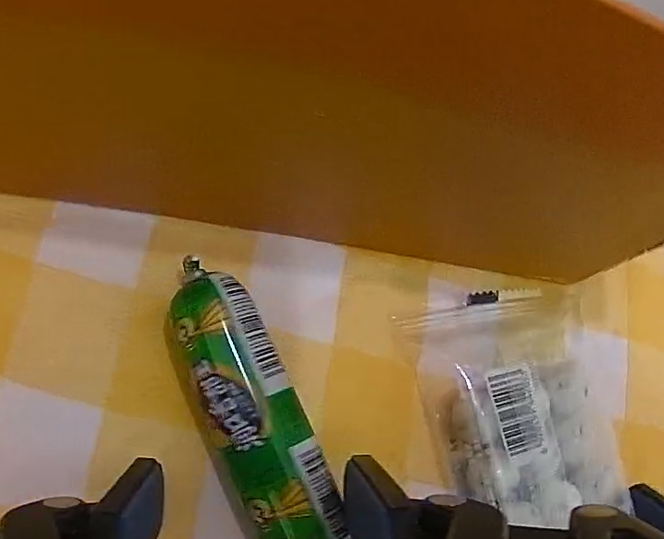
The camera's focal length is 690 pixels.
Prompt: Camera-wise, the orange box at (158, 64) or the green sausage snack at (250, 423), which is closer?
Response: the orange box

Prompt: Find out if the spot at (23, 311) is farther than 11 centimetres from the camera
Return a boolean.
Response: true

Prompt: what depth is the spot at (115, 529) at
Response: 10.0 centimetres

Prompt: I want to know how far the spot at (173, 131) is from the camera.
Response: 14.2 centimetres

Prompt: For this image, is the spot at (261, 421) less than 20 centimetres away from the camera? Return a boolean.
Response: true

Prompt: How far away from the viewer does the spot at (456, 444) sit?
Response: 19.0 centimetres

